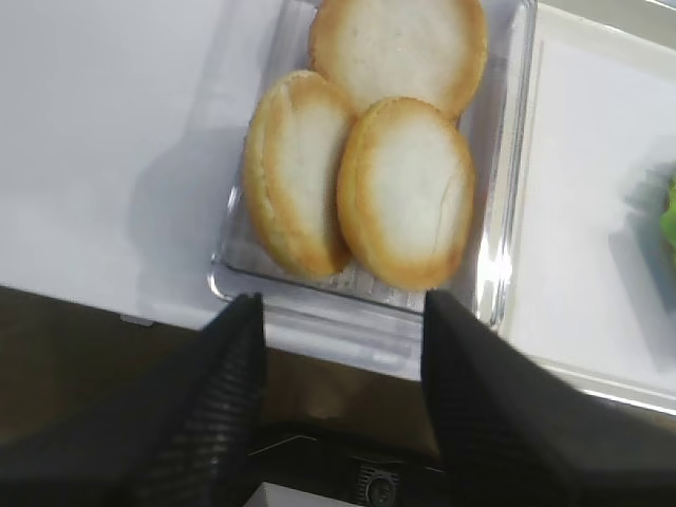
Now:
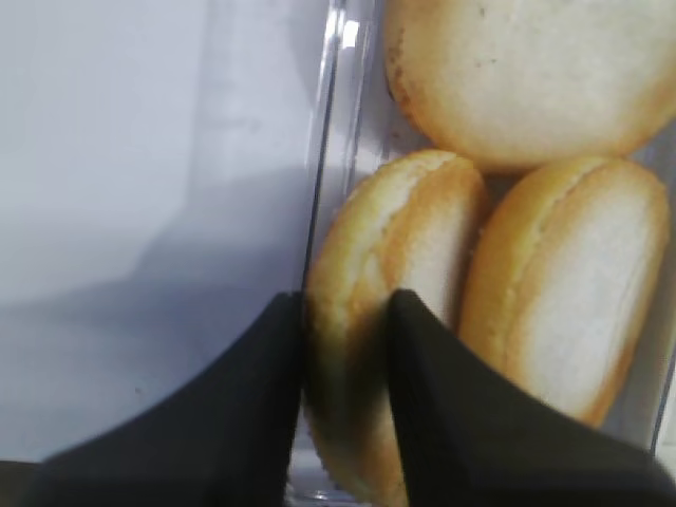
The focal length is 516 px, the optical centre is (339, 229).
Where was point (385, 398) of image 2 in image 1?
moved
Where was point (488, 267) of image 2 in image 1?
[350, 134]
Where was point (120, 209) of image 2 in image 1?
[140, 131]
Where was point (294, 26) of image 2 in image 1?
[261, 54]
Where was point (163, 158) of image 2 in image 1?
[173, 108]
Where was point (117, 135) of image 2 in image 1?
[149, 91]
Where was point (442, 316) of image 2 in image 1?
[323, 158]
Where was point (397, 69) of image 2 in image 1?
[313, 59]
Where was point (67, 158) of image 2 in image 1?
[116, 99]
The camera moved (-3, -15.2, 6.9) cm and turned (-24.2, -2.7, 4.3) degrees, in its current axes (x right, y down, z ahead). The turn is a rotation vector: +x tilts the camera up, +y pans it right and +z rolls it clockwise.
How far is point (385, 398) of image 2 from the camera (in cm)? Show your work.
In image 1: it moved, so can't triangulate
Estimated depth ≈ 11.8 cm
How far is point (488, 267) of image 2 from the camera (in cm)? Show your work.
In image 1: (350, 134)
Lens distortion: small
Without the rotation = (350, 134) rotated by (24.2, 2.7, -4.3) degrees = (361, -129)
Parallax in y = -129 − 267 = -396 px
Pixels from centre = -129 − 229 = -358 px
Depth = (focal length × move down − pixels from centre × move ahead) / parallax = (516 × (-15.2) − (-358) × 6.9) / (-396) = (-7843.2 − (-2470.2)) / (-396) = -5373 / (-396) = 13.6 cm
